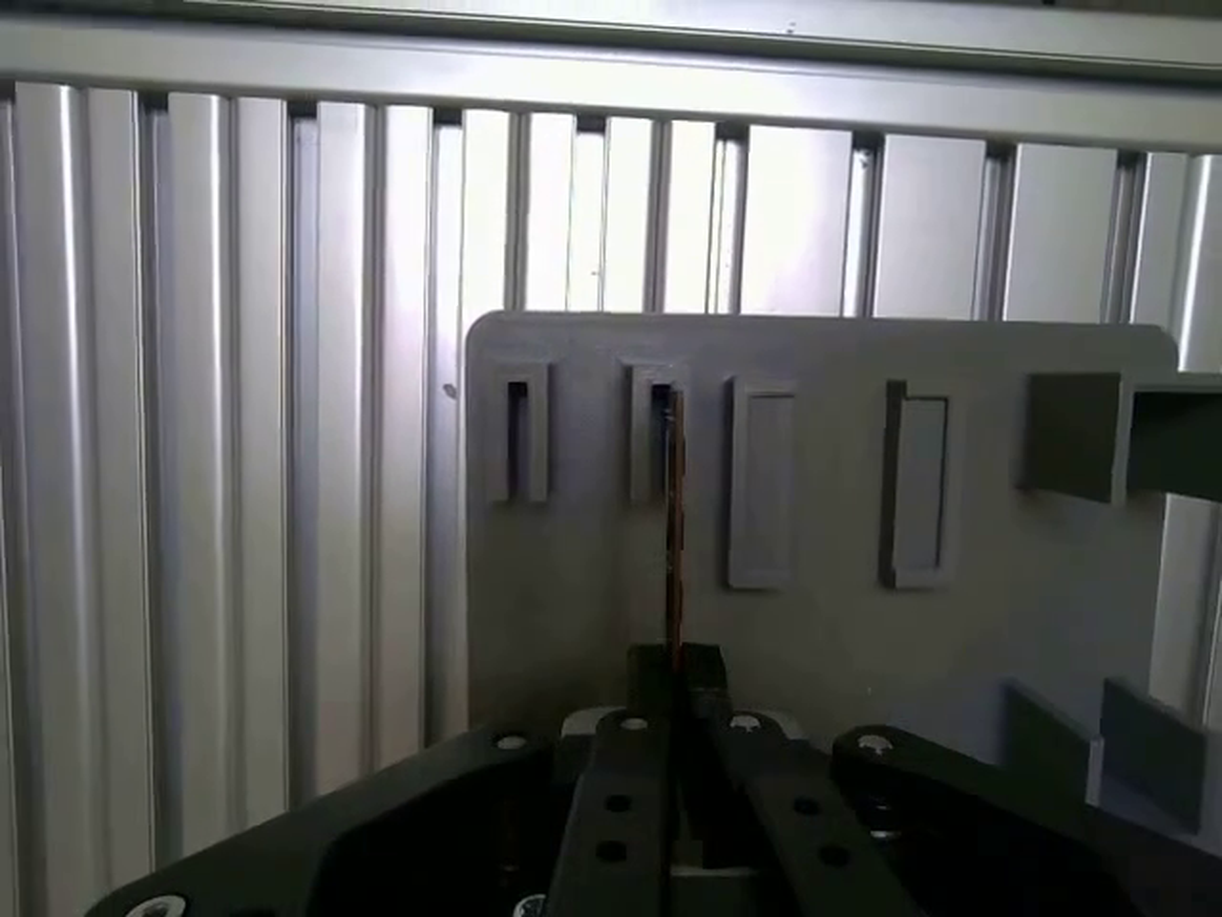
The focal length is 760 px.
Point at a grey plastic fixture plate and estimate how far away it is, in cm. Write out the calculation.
Position in the image: (875, 574)
Endpoints: (468, 528), (1159, 545)
Apparent span = sqrt((1159 - 468)^2 + (545 - 528)^2) = 691 px
Real span ≈ 20.5 cm
Distance = focal length * real span / apparent span = 760 * 20.5 / 691 = 22.5 cm
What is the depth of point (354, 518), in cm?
21.7
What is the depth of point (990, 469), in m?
0.216
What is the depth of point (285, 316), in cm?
21.1
